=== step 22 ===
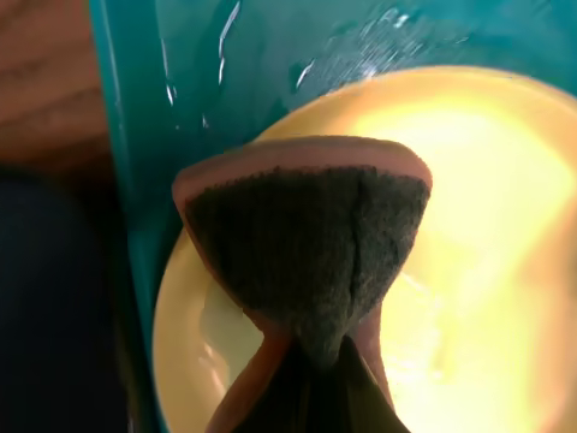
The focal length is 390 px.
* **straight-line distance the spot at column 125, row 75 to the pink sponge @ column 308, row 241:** 3 in
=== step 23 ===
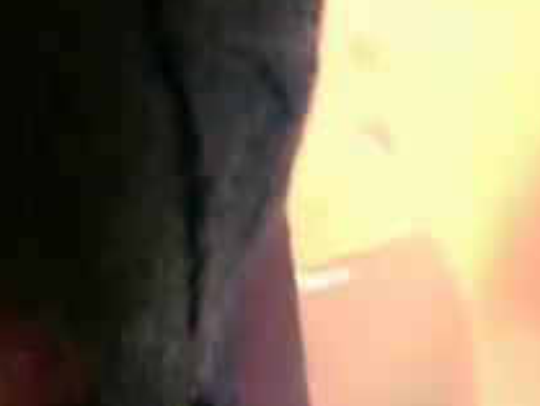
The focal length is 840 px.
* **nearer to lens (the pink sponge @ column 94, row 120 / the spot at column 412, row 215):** The pink sponge @ column 94, row 120
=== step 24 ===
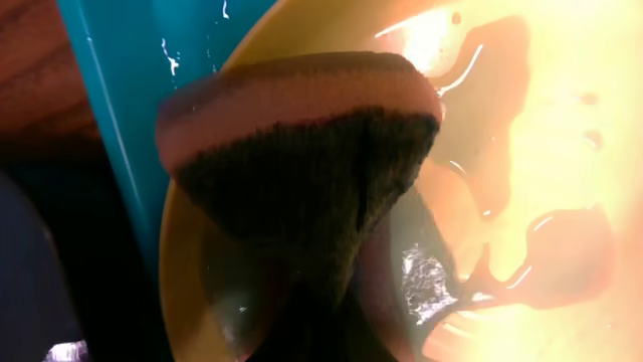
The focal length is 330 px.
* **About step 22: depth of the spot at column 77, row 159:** 5 in
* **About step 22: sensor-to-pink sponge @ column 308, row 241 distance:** 3 in
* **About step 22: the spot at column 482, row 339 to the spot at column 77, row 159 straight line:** 6 in
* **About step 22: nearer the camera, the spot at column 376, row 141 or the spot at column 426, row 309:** The spot at column 376, row 141
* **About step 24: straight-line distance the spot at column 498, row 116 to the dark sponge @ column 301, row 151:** 2 in
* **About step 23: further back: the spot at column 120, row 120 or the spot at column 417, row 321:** The spot at column 417, row 321
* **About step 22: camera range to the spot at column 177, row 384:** 5 in
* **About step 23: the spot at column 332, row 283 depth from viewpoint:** 4 in
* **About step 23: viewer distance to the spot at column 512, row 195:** 5 in
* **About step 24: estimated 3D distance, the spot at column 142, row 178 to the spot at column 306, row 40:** 2 in
